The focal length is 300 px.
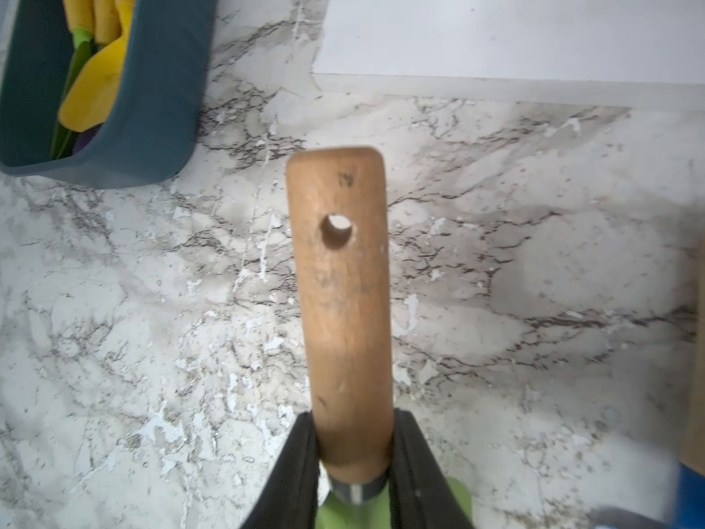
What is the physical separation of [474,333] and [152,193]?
0.890 ft

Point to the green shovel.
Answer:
(343, 298)

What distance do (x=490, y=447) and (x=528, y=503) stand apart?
25 mm

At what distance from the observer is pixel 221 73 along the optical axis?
0.245 m

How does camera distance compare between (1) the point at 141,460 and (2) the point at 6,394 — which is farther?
(2) the point at 6,394

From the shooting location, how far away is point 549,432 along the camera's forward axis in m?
0.140

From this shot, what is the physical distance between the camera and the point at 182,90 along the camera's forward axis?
0.221 m

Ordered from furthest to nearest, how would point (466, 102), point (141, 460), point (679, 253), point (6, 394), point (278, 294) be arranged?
point (6, 394), point (141, 460), point (278, 294), point (466, 102), point (679, 253)

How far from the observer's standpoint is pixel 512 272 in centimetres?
15.4

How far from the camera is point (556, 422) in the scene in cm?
14.0

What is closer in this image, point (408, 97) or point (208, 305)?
point (408, 97)

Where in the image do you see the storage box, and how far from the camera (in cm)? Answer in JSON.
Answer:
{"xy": [158, 88], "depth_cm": 20.1}

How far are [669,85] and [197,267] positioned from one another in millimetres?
282

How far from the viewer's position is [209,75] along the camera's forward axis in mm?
249

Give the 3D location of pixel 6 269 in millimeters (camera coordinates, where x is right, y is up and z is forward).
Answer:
(-383, -5, 323)

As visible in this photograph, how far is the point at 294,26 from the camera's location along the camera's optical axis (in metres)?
0.224

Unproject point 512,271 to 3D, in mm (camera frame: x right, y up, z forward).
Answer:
(81, -3, 153)

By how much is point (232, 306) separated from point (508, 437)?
0.178 metres

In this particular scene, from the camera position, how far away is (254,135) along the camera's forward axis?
223 mm
